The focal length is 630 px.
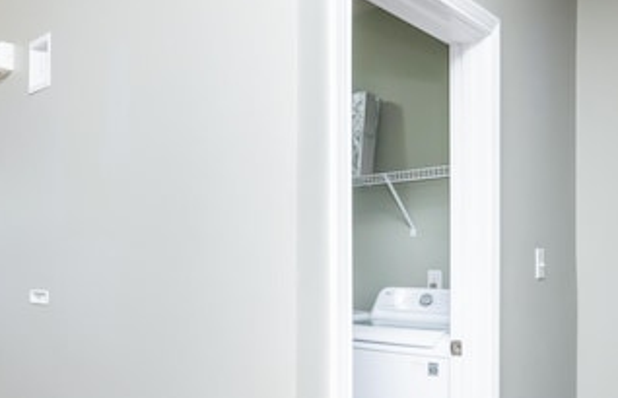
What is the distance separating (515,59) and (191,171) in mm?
1405

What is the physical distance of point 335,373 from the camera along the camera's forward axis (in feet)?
5.03

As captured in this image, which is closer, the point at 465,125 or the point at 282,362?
the point at 282,362

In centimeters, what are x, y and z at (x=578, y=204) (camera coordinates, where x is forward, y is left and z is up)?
(301, -117, -4)

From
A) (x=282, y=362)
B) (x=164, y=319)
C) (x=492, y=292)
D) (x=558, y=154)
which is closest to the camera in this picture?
(x=282, y=362)

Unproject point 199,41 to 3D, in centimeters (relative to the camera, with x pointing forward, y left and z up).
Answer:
(171, 30, 41)

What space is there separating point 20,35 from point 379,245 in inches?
75.7

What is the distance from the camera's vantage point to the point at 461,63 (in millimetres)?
2357

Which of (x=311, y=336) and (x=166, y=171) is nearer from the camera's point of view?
(x=311, y=336)

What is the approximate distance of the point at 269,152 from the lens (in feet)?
5.00

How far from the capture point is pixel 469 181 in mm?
2273

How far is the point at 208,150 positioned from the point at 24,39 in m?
1.20

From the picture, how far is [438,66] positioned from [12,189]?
6.64 ft

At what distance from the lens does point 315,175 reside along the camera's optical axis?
1531mm

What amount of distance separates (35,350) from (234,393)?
1.04 m

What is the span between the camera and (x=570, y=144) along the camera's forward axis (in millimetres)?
2977

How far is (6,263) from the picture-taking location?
93.3 inches

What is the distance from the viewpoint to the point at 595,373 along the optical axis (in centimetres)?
292

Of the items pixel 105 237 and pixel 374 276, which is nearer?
pixel 105 237

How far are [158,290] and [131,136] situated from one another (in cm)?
48

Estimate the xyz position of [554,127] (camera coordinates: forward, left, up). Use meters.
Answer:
(2.82, -0.99, 0.28)

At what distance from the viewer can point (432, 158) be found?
125 inches

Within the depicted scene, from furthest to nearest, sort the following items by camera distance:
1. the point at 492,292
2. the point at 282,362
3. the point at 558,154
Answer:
the point at 558,154, the point at 492,292, the point at 282,362
